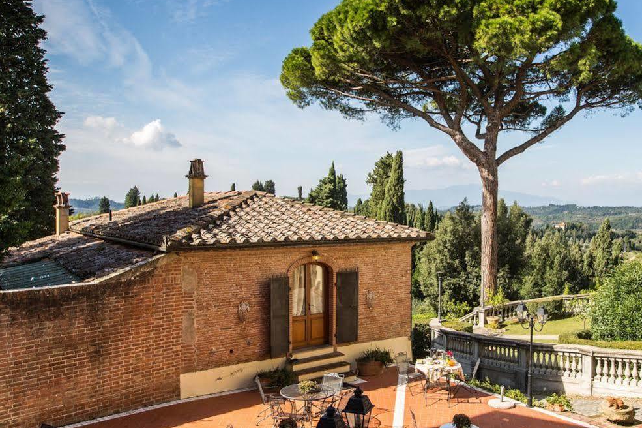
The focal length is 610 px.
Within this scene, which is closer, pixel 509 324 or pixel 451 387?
pixel 451 387

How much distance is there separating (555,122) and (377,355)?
426 inches

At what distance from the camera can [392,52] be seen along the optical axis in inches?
796

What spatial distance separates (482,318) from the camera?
2058 centimetres

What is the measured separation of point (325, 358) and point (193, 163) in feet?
21.1

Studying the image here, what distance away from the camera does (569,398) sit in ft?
46.9

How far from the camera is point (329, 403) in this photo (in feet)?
40.3

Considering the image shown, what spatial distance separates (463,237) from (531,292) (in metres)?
5.20

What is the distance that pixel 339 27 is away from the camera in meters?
20.3

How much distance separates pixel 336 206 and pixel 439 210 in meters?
21.0

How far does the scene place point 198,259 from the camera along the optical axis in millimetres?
13746

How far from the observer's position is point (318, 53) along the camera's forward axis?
70.4 feet

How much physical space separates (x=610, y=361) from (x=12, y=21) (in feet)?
74.8

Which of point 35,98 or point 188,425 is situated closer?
point 188,425

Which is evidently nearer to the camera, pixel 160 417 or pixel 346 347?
pixel 160 417

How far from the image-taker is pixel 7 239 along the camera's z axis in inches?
490

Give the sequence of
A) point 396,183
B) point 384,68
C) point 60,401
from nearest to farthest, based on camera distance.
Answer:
1. point 60,401
2. point 384,68
3. point 396,183

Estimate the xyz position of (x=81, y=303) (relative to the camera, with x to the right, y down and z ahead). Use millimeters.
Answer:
(-4372, 1652, 12225)

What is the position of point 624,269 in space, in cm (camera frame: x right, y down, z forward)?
(968, 177, 1816)

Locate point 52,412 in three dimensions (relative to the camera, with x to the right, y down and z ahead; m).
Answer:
(-4.76, 3.58, 11.97)

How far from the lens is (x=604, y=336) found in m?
17.9

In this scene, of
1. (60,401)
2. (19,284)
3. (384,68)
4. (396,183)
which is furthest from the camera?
(396,183)

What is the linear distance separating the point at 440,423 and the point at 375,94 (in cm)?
1308
